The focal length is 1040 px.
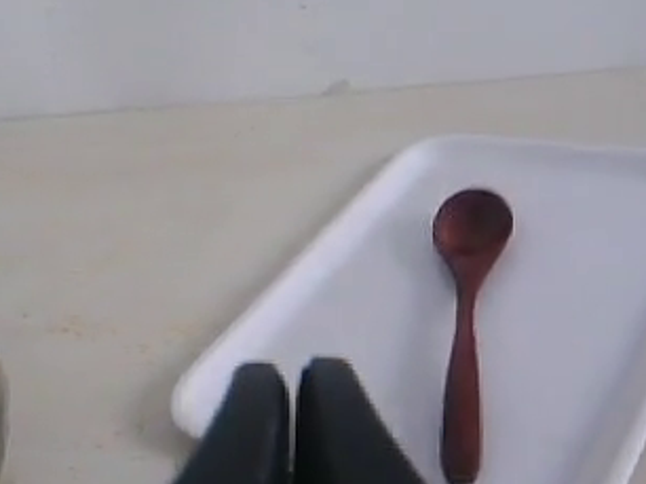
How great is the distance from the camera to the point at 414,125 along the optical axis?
2.182 ft

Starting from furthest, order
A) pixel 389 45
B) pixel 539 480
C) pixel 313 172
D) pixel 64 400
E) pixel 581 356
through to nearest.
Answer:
pixel 389 45, pixel 313 172, pixel 64 400, pixel 581 356, pixel 539 480

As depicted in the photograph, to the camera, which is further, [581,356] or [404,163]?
[404,163]

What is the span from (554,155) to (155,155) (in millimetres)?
274

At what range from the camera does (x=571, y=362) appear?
1.483 ft

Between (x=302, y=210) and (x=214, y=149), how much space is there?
120mm

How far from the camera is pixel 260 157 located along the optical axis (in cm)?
67.3

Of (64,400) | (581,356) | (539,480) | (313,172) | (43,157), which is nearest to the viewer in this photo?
(539,480)

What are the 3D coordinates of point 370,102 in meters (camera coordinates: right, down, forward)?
(0.033, -0.096, 0.709)

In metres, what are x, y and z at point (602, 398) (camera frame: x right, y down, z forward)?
(0.113, 0.062, 0.431)

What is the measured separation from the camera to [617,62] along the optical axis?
66.0cm

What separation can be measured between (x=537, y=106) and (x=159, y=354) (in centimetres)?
29.1

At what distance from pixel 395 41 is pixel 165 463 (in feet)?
1.143

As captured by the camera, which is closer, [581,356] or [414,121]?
[581,356]

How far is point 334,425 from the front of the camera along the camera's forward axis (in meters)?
0.100

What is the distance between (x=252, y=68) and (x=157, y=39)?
0.235 feet

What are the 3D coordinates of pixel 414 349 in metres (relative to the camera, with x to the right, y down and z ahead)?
(0.042, 0.048, 0.479)

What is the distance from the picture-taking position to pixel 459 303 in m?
0.487

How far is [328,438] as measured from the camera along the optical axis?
0.098 meters

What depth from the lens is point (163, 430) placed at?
1.532 ft

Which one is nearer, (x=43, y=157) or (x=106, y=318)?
(x=106, y=318)

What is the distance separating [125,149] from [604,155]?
332mm

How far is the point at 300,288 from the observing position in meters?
0.528
